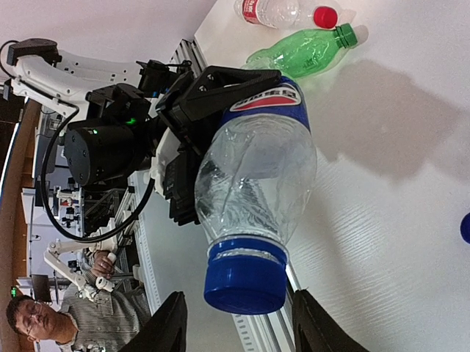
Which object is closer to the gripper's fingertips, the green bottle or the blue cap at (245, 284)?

the blue cap

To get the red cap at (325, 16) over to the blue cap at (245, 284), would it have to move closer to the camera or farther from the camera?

closer

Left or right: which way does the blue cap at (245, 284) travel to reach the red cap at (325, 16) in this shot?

right

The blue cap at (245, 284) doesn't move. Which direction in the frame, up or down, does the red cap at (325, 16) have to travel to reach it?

down

